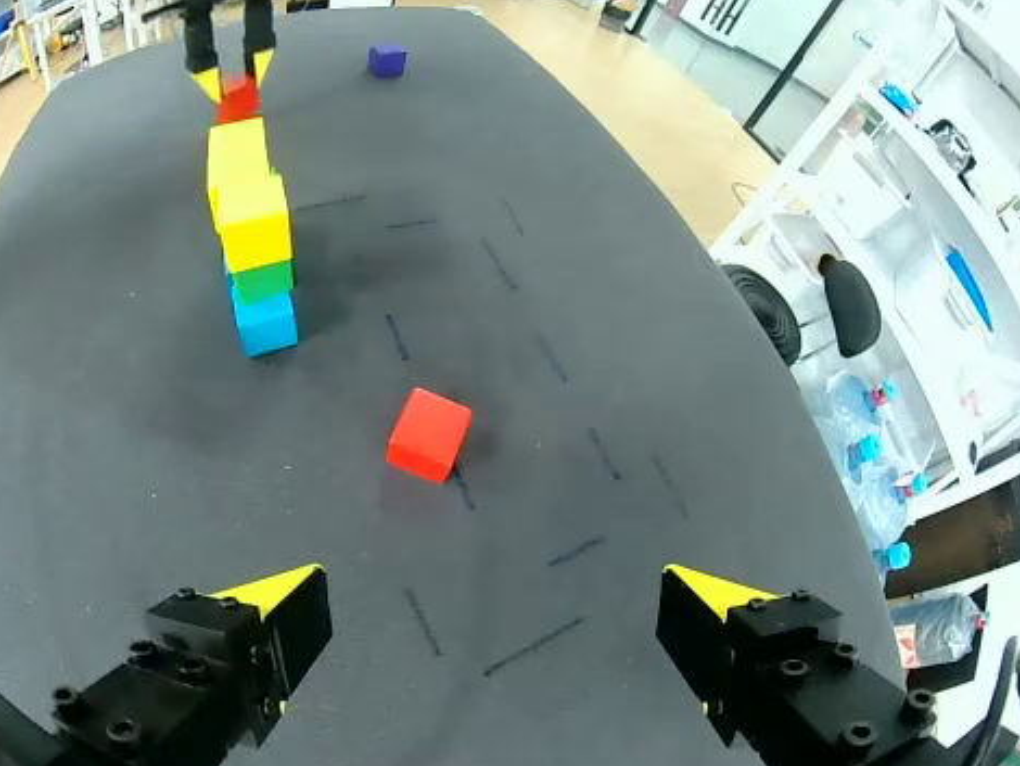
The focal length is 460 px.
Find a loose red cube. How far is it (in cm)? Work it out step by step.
Position in the image: (428, 435)
Edge pixels: (395, 422), (461, 449)
Size in pixels = sqrt((461 - 395)^2 + (449 - 422)^2) = 71 px
Actual size ≈ 3.2 cm
Depth = focal length * actual size / size in pixels = 460 * 3.2 / 71 = 20.7 cm
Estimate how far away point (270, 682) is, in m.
0.066
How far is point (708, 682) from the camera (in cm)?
7.6
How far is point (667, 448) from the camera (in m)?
0.273
